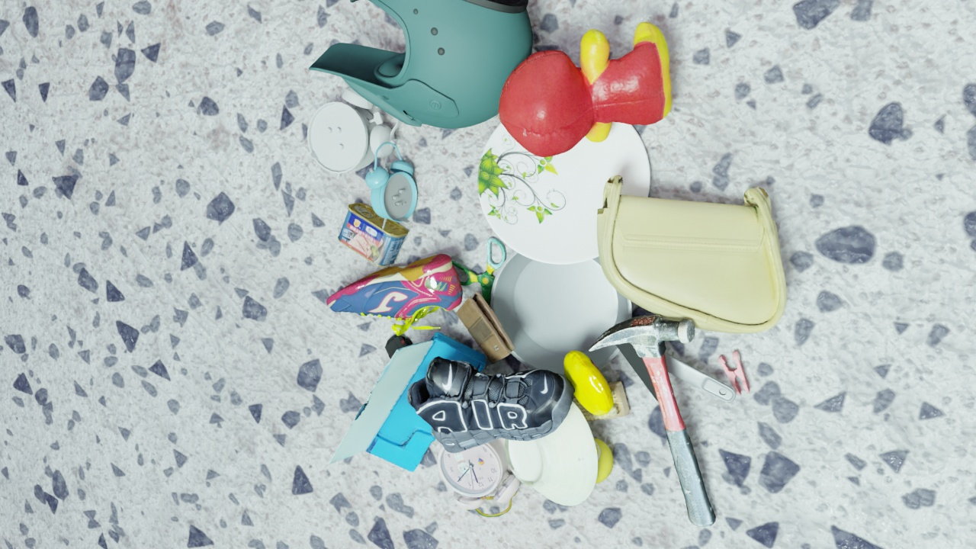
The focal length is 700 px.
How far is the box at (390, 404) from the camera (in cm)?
107.2
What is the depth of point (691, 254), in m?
0.832
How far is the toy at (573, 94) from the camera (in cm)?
85.7
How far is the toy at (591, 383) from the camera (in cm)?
92.9
